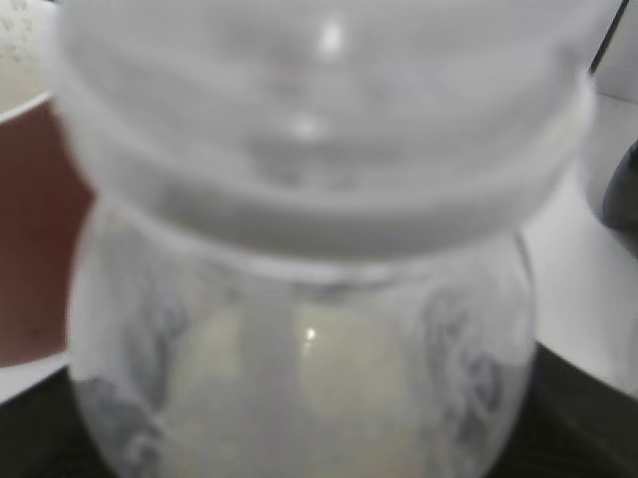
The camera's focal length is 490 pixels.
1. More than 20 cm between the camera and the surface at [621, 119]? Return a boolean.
True
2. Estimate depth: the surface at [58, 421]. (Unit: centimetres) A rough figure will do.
The surface at [58, 421] sits about 7 cm away.
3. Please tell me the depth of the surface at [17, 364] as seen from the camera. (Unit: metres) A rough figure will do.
Somewhere near 0.15 m.
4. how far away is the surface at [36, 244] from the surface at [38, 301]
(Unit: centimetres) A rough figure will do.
Roughly 2 cm.
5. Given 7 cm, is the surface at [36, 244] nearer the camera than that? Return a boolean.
False
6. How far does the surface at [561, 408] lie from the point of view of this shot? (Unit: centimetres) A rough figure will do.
Its depth is about 7 cm.
